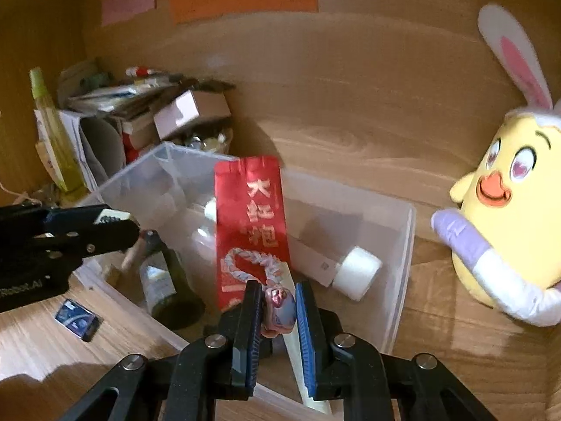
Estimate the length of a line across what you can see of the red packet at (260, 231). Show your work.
Physical size ≈ 5.4 cm
Edge pixels: (216, 234), (286, 230)
Size in pixels = √((286 - 216)² + (234 - 230)²) = 70 px
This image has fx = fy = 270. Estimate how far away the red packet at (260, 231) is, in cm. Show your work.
Depth = focal length × physical size / size in pixels = 270 × 5.4 / 70 = 20.8 cm
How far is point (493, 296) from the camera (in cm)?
13.0
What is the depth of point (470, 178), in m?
0.237
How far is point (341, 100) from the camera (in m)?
0.274
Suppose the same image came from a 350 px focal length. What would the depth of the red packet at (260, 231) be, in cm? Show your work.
Depth = focal length × physical size / size in pixels = 350 × 5.4 / 70 = 27.0 cm
